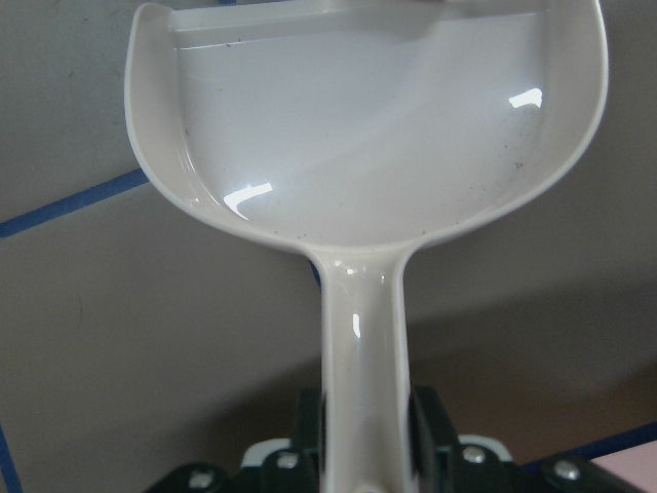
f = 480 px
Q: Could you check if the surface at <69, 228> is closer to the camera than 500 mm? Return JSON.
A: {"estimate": true}
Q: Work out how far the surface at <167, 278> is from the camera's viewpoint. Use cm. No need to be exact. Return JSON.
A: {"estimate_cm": 29}
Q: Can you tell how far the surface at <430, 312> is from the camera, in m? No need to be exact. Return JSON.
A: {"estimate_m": 0.27}
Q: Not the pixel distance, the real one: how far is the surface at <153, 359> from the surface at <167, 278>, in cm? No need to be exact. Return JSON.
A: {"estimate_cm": 5}
